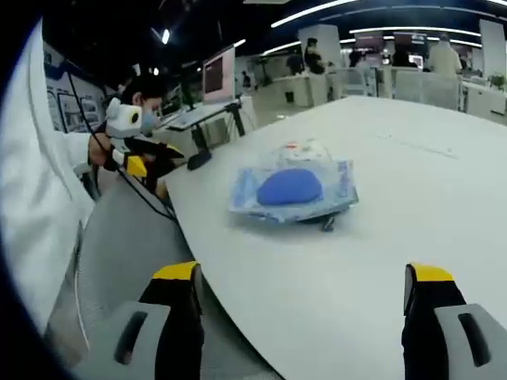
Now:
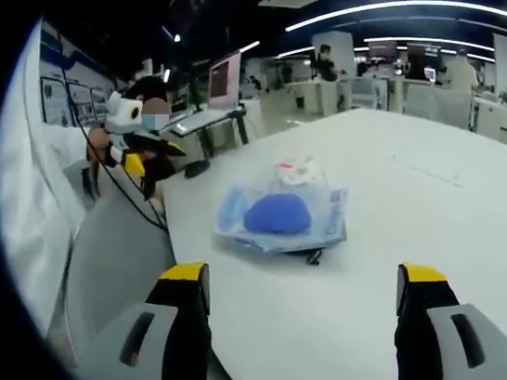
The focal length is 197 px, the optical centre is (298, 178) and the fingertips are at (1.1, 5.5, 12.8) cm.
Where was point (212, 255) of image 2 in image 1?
[224, 234]
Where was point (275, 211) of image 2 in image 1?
[286, 184]
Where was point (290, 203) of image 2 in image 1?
[299, 175]
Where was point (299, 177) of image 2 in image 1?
[305, 154]
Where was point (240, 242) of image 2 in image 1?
[255, 216]
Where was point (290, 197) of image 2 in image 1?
[299, 171]
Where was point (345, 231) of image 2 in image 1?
[356, 194]
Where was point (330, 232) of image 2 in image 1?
[342, 196]
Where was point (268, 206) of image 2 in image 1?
[280, 181]
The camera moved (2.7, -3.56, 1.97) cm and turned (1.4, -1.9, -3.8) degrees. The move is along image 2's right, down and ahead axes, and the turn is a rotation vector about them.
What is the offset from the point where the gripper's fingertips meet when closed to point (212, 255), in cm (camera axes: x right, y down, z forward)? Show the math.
Same point in image 1: (224, 234)
Lens distortion: too large to triangulate
Estimated depth ≈ 30.0 cm
Right of the camera ≈ -15.0 cm
Down from the camera ≈ 13.6 cm
Offset = (right, down, depth) − fingertips = (-15.0, 13.6, 30.0) − (1.1, 5.5, 12.8) = (-16.1, 8.1, 17.2) cm
Would the fingertips close on that exact spot? no
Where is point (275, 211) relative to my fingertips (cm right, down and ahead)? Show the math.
Same point in image 1: (286, 184)
Lens distortion: small
With the camera's turn undone = (286, 184) rotated by (-1.4, 1.9, 3.8) degrees = (292, 188)
Shift in y = 188 − 211 = -23 px
Pixels from centre = 188 − 178 = 10 px
Depth = (focal length × move down − pixels from centre × move ahead) ÷ shift = (197 × (-3.56) − 10 × 1.97) ÷ (-23) = (-701.32 − 19.7) ÷ (-23) = -721.02 ÷ (-23) = 31.3 cm
Right of the camera ≈ -3.7 cm
Down from the camera ≈ 5.4 cm
Offset = (right, down, depth) − fingertips = (-3.7, 5.4, 31.3) − (1.1, 5.5, 12.8) = (-4.8, -0.1, 18.5) cm
Would the fingertips close on that exact spot? no
